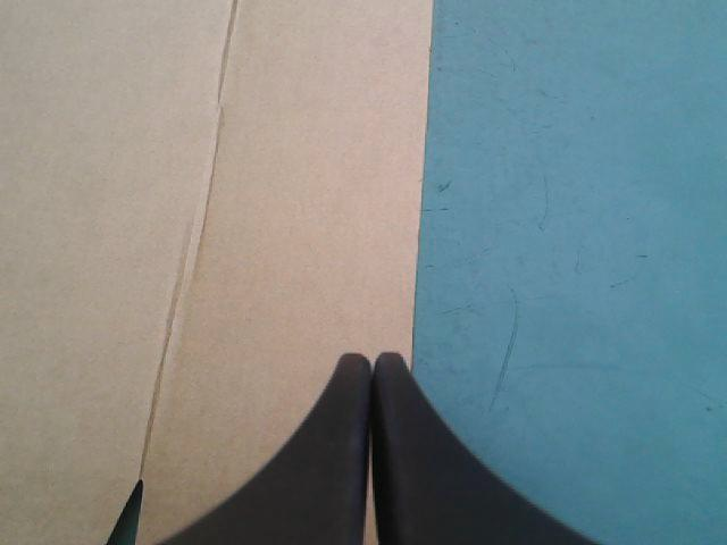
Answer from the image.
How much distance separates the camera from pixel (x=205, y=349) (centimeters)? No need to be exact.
Estimated at 23 centimeters.
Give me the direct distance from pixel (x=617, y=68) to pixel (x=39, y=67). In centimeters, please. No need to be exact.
28 centimeters
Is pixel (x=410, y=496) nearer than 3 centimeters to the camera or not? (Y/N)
N
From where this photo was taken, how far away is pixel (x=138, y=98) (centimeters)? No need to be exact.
That's 27 centimeters.
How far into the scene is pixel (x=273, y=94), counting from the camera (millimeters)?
Estimated at 271 millimeters.
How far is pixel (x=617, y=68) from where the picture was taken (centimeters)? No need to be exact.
Maybe 27 centimeters.
